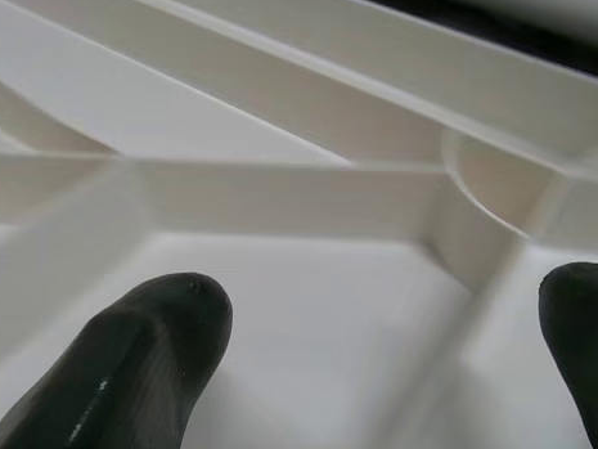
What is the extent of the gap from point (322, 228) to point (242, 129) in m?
0.062

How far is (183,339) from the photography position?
0.271 feet

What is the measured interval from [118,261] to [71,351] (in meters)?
0.093

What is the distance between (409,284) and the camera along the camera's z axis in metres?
0.144

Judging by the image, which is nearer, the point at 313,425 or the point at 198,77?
the point at 313,425

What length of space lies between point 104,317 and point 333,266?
0.086 metres

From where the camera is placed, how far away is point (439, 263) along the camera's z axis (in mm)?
147

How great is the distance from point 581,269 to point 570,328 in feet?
0.035

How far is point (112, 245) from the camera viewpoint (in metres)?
0.157

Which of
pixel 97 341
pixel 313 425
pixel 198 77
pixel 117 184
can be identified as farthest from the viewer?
pixel 198 77

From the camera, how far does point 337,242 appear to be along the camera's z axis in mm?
158

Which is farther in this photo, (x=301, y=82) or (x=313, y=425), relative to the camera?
(x=301, y=82)

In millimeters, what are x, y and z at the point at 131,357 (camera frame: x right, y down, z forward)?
(-21, 17, 66)

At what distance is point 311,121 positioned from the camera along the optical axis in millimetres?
198

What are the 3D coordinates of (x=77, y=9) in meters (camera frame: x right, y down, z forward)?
(-0.102, -0.100, 0.254)

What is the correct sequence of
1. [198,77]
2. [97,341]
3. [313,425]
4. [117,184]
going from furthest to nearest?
1. [198,77]
2. [117,184]
3. [313,425]
4. [97,341]

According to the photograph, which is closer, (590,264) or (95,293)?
(590,264)

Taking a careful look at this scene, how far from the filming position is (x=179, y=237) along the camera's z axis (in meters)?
0.165

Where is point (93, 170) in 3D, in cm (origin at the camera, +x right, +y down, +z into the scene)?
(-6.2, -1.6, 16.3)

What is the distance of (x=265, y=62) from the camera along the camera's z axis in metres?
0.203

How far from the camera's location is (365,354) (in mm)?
129

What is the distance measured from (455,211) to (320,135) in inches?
2.76
